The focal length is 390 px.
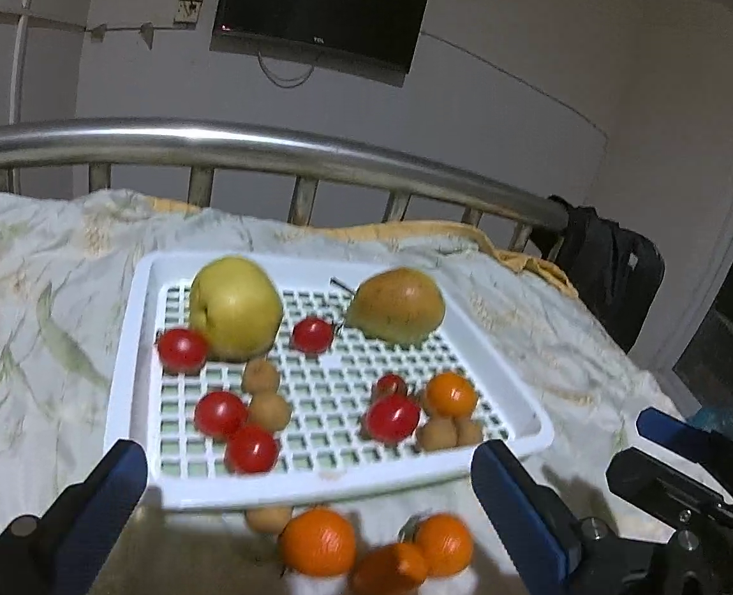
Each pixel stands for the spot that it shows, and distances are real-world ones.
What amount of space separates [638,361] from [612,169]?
3.645 feet

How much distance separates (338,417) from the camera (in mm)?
264

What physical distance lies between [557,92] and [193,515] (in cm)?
221.9

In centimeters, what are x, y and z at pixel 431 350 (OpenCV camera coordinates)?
(6.4, 5.1, 38.0)

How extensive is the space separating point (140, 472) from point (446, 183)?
1.843ft

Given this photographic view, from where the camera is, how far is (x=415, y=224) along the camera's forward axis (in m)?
0.579

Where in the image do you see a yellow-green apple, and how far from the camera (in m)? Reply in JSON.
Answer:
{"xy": [236, 305], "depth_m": 0.244}

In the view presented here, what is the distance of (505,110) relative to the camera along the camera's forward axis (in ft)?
5.426

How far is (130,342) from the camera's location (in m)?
0.221

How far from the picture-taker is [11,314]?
22.3cm

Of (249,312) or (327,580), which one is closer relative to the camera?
(327,580)

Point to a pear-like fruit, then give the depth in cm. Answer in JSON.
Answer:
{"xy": [400, 307], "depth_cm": 32.9}

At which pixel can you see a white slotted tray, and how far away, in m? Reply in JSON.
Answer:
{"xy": [136, 401], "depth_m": 0.194}

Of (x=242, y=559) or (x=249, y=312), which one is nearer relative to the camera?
(x=242, y=559)

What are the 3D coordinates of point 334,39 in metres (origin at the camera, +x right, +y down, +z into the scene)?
(-0.078, -0.941, 1.207)

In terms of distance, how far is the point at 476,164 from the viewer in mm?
1769

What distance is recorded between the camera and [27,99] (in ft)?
2.173

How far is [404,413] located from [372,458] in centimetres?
3.7

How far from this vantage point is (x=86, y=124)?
349 millimetres

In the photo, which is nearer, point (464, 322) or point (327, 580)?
point (327, 580)
